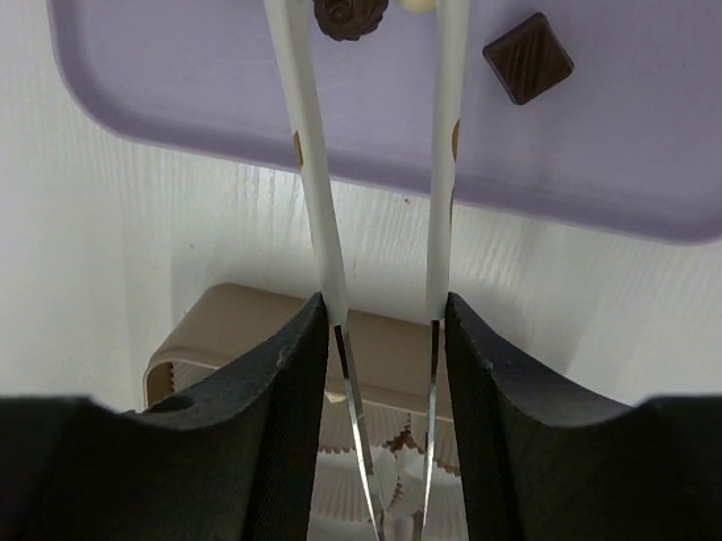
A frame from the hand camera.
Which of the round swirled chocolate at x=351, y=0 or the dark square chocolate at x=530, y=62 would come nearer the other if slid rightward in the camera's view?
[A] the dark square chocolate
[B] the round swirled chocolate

[B] the round swirled chocolate

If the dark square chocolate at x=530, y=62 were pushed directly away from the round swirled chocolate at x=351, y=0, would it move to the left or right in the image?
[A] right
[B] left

[A] right

